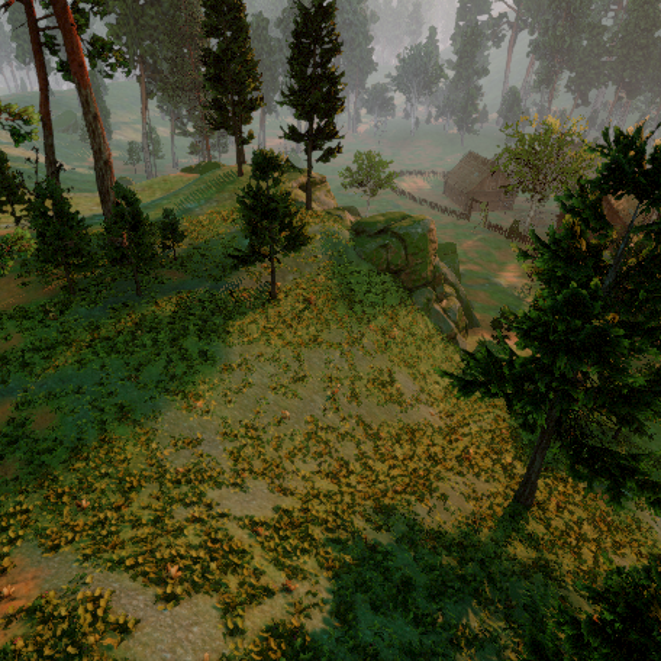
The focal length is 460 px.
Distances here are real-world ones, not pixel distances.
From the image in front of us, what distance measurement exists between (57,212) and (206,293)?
902cm

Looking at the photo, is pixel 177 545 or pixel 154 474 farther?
pixel 154 474

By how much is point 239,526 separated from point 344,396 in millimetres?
11095

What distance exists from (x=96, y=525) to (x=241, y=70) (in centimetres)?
3363

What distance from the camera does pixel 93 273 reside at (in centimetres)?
2704

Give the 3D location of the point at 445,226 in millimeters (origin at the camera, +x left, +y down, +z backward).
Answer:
(-17207, -15921, -73575)

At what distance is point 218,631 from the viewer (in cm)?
1134

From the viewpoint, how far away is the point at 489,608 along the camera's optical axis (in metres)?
16.4

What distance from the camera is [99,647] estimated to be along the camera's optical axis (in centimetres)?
990

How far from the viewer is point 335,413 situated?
24.4 m

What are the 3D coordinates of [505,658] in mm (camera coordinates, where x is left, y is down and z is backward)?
(-5219, 9984, -14749)

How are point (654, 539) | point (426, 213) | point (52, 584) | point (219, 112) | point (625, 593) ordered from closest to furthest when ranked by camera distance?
point (625, 593)
point (52, 584)
point (654, 539)
point (219, 112)
point (426, 213)

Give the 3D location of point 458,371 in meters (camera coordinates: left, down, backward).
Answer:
(-9.34, 3.06, -35.83)

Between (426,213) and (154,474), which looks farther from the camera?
(426,213)

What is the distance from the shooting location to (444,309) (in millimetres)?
37774

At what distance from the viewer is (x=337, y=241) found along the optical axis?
33.3m

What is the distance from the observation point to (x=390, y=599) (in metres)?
14.7

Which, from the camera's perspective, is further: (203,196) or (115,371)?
(203,196)

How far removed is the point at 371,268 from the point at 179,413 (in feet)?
59.8

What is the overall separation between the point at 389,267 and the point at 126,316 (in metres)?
18.8

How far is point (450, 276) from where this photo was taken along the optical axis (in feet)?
140

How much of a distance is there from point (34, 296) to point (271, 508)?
18.0 metres

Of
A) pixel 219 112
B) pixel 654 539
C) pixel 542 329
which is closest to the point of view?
pixel 542 329
